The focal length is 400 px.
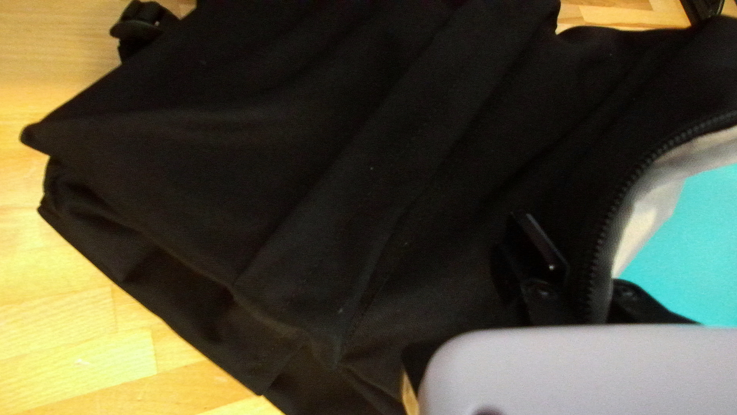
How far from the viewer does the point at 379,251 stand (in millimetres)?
172

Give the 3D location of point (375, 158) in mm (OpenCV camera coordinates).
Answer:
(4, -26, 182)

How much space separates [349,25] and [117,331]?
0.709ft

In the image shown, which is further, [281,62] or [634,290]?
[281,62]

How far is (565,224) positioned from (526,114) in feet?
0.209

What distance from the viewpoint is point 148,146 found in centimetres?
18.4

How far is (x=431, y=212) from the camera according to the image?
0.182 meters

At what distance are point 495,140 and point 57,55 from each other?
0.275 m

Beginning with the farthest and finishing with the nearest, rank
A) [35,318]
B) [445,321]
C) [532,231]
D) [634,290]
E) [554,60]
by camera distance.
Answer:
[35,318] → [554,60] → [445,321] → [532,231] → [634,290]

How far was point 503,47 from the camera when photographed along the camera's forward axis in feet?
0.641

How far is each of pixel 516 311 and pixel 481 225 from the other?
2.76 inches

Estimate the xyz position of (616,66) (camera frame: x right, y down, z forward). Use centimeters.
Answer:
(12.1, -7.2, 19.5)

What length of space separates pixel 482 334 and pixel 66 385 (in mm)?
239

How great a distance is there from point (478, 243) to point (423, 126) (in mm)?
59

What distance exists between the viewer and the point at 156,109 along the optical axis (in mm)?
196

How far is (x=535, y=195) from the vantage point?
0.181m

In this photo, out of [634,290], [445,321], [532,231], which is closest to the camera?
[634,290]

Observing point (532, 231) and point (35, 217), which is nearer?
point (532, 231)

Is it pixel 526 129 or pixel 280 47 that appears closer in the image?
pixel 526 129

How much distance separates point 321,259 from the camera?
0.565 ft

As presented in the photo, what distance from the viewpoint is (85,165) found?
0.186 meters

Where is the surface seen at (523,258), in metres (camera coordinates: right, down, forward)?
(0.054, 0.015, 0.137)

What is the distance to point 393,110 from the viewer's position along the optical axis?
0.613ft
